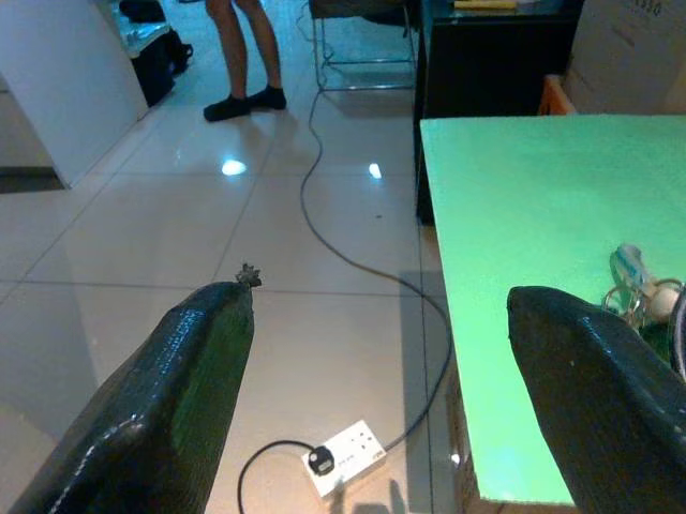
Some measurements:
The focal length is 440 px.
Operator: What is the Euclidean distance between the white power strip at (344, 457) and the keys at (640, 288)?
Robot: Approx. 59.0 centimetres
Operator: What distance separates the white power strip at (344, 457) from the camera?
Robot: Approx. 74.9 centimetres
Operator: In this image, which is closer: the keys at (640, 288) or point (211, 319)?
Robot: Point (211, 319)
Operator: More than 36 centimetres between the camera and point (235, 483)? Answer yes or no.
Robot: Yes
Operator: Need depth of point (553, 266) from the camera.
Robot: Approx. 34.5 centimetres
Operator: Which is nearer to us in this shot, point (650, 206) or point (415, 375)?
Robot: Point (650, 206)
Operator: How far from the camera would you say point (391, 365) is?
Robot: Approx. 89.6 centimetres
